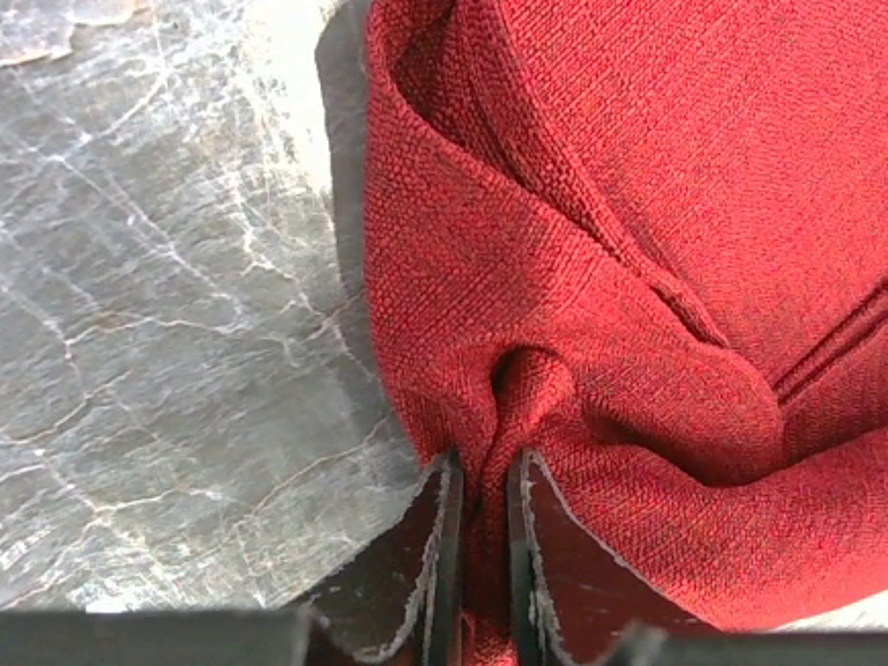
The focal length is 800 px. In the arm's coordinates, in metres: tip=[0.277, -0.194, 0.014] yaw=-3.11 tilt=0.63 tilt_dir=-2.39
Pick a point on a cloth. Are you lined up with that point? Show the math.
Cloth: at (754, 172)
Where the gripper would land if it went straight down: (486, 468)
Offset right in the picture ≈ 0.065 m
Offset up in the picture ≈ 0.045 m
Picture right, in the arm's axes = (cos(yaw), sin(yaw)) = (cos(-3.11), sin(-3.11)) = (-1.000, -0.032)
Picture up, in the arm's axes = (-sin(yaw), cos(yaw)) = (0.032, -1.000)
Move = offset right * picture right + offset up * picture up = 0.065 * (-1.000, -0.032) + 0.045 * (0.032, -1.000) = (-0.064, -0.047) m
Goal = tip + move = (0.277, -0.194) + (-0.064, -0.047) = (0.213, -0.241) m
Distance to move = sqrt((-0.064)^2 + (-0.047)^2) = 0.079 m
Lined up (within 0.02 m)? 0.079 >= 0.02, so no
